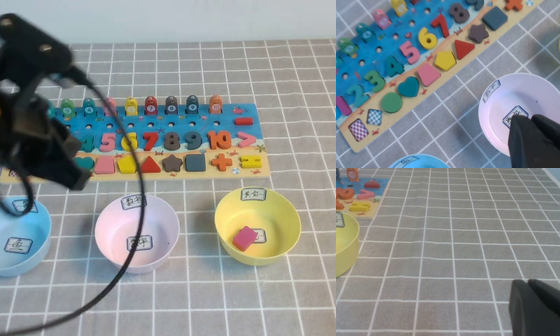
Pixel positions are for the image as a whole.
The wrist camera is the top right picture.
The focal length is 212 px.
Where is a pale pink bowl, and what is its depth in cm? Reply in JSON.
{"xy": [518, 94], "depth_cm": 33.8}
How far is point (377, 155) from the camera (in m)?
0.351
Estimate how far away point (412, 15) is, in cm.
40.9
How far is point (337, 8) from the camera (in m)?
0.444
